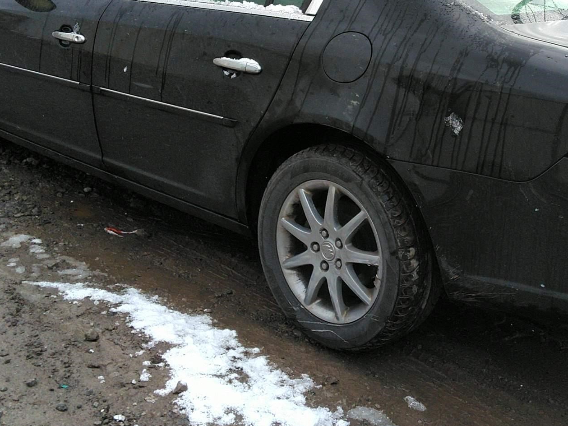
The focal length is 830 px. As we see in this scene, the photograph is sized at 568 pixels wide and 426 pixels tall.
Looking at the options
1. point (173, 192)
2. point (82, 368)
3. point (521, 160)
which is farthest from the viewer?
point (173, 192)

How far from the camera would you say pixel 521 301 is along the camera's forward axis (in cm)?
258

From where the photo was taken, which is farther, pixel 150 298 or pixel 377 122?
pixel 150 298

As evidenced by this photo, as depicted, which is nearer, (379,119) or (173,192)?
(379,119)

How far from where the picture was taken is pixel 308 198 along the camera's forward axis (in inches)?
118

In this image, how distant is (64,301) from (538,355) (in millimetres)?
1852

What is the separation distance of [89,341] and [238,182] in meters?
0.78

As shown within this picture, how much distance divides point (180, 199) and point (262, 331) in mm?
707

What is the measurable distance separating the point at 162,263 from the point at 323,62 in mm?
1348

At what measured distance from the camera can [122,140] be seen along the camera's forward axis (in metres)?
3.72

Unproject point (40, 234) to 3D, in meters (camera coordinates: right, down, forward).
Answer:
(-1.12, 0.09, 4.03)

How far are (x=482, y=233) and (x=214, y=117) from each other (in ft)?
3.97

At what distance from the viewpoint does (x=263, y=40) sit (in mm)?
3067

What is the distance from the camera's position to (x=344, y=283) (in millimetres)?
3001

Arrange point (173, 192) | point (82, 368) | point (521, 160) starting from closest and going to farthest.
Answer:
point (521, 160) < point (82, 368) < point (173, 192)

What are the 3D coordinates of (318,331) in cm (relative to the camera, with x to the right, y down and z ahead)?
(13, 43, 308)

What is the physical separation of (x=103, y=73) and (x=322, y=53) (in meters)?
1.25

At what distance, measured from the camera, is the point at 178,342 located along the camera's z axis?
123 inches

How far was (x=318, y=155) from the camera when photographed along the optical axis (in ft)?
9.58

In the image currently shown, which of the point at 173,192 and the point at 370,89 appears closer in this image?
the point at 370,89

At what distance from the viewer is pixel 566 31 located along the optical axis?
2.69 m

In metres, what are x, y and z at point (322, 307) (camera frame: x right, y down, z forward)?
(0.15, 0.34, 3.10)

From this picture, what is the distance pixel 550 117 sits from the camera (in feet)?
7.78
